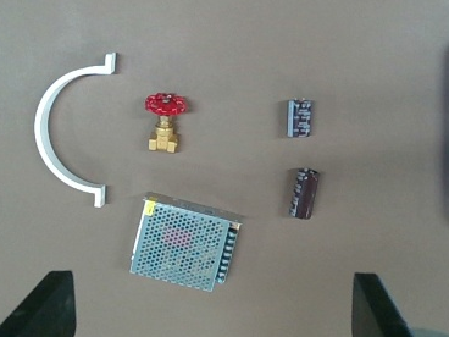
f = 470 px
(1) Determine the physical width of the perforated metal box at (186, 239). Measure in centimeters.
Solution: 12 centimeters
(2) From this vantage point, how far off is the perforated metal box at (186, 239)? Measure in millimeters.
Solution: 609 millimeters
